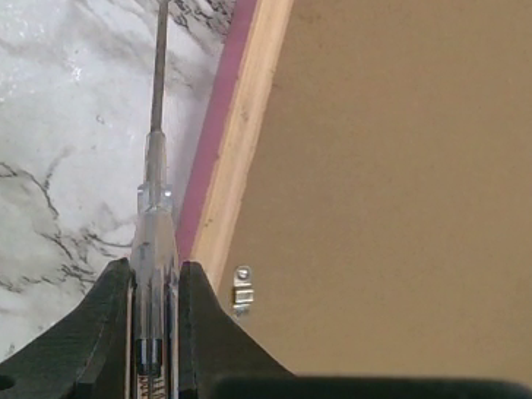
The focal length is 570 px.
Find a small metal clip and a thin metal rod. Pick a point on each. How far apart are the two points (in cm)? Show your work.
Small metal clip: pixel (241, 275), depth ~ 24.3 cm
Thin metal rod: pixel (164, 5), depth ~ 22.2 cm
Difference across the image ~ 11.2 cm
Depth difference = 24.3 - 22.2 = 2.1 cm
Total distance = sqrt(difference across the image**2 + depth difference**2) = sqrt(11.2**2 + 2.1**2) = 11.4 cm
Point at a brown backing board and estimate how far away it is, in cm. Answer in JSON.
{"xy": [443, 221], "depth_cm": 28.2}
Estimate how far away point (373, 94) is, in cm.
25.9
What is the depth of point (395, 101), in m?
0.263
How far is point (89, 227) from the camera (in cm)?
22.3
